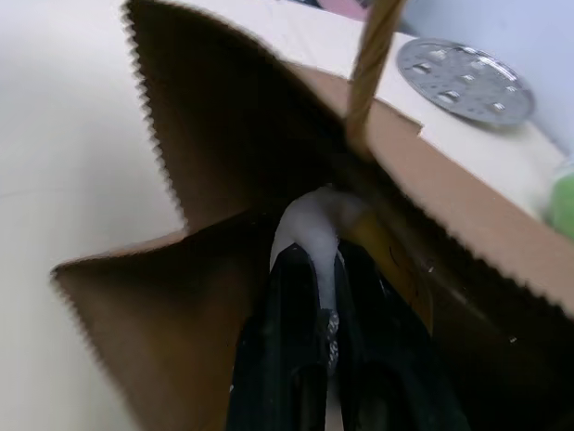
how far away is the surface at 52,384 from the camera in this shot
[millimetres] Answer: 144
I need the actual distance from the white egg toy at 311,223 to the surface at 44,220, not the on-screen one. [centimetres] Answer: 16.9
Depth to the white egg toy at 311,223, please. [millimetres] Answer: 88
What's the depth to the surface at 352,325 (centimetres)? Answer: 6.4
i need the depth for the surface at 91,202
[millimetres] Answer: 205
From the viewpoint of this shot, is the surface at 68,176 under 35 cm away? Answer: yes
